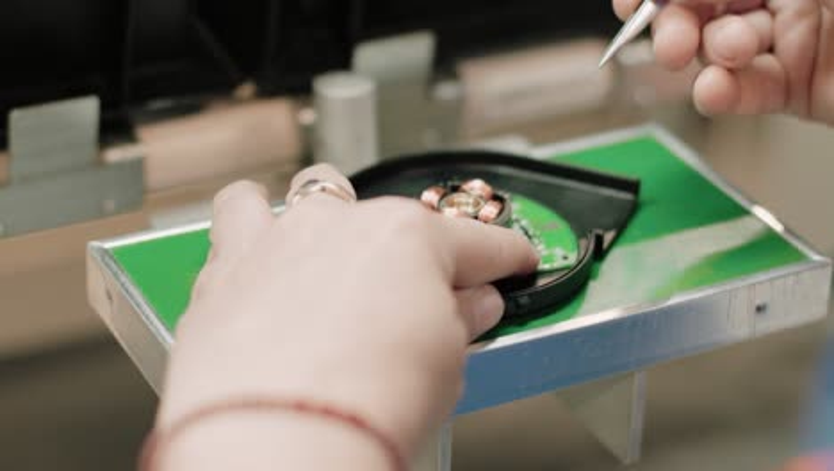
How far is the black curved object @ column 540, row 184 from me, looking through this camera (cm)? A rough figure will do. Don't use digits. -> Eighty centimetres.
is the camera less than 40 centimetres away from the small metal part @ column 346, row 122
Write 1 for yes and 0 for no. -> 0
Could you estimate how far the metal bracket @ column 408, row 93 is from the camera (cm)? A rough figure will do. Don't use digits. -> Ninety-three centimetres.
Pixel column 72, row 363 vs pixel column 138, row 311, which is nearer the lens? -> Pixel column 138, row 311.
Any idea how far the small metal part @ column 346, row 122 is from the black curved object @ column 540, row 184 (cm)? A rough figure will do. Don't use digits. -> Twelve centimetres.
